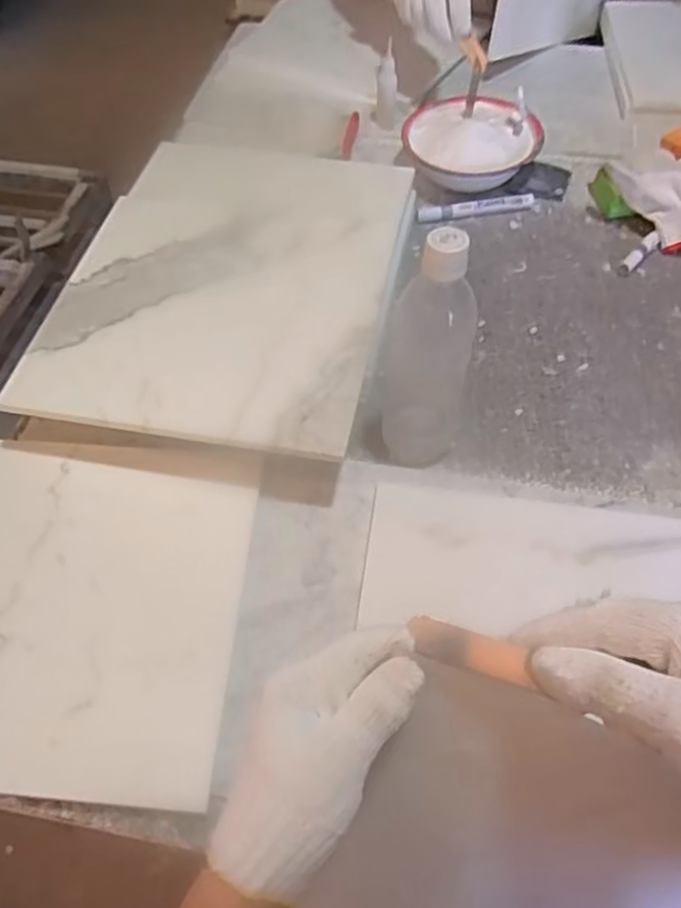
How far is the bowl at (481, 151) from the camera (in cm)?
82.1
